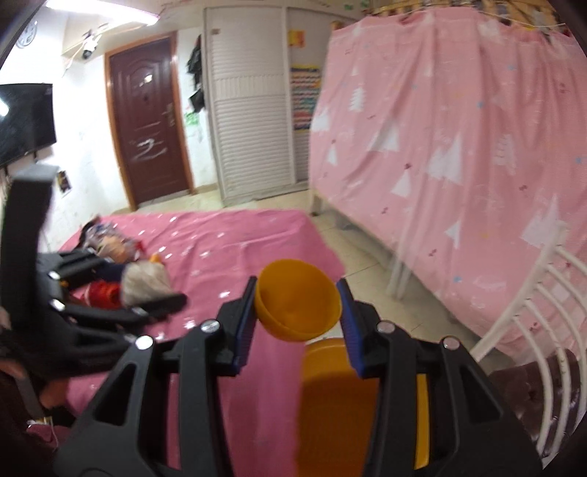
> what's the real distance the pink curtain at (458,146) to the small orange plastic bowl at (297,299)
My estimate is 95.7 cm.
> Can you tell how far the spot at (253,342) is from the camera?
Looks like 18.2 cm.
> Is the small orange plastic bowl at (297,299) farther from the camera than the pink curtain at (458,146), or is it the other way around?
It's the pink curtain.
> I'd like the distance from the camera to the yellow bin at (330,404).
Somewhere near 34.2 cm.
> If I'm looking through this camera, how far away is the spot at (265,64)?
Approximately 161.3 cm.
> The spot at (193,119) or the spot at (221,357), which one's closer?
Closer: the spot at (221,357)
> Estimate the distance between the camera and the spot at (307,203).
Depth: 212.6 cm.
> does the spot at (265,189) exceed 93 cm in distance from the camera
yes
